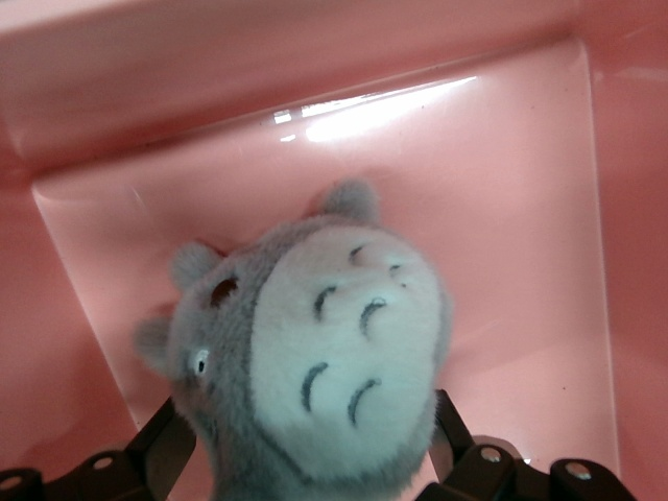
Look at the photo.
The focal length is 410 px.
> Give the fingertip-relative position of the pink bin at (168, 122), gripper frame.
Options: 2 inches right, then 4 inches down, then 0 inches back | 2 inches left, then 4 inches down, then 0 inches back | 2 inches left, then 4 inches up, then 0 inches back | 2 inches right, then 4 inches up, then 0 inches back
2 inches left, then 4 inches up, then 0 inches back
> In the robot's wrist image, does the tool tip move up or down to aim at the furry toy?
Options: down | up
up
